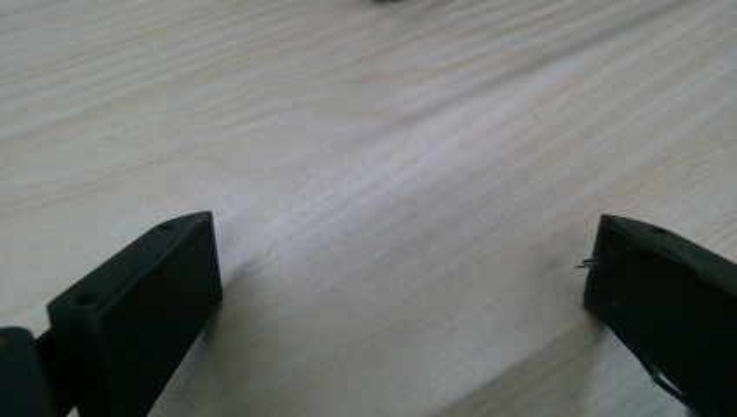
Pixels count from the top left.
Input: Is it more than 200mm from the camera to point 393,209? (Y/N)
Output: N
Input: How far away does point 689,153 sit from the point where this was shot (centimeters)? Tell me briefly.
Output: In camera coordinates, point 689,153 has a depth of 11.8cm.
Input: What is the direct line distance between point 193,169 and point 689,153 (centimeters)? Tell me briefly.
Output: Taking depth into account, point 193,169 and point 689,153 are 15.5cm apart.
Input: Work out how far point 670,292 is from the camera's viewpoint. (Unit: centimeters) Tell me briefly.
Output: Point 670,292 is at a depth of 6.2cm.
